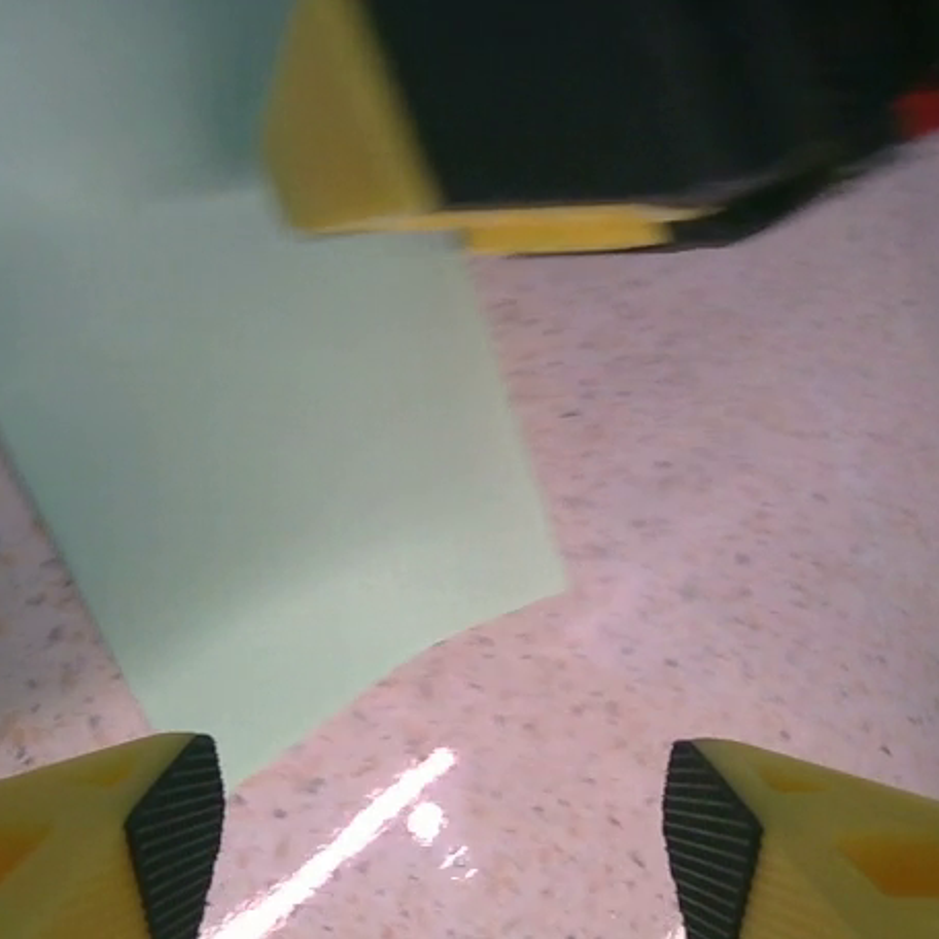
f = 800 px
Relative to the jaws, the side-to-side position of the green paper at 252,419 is 4.0 cm left.
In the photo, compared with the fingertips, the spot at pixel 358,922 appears lower.
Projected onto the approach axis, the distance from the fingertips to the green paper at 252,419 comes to 8.5 cm.
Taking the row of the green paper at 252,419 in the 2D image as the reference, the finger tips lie below it.
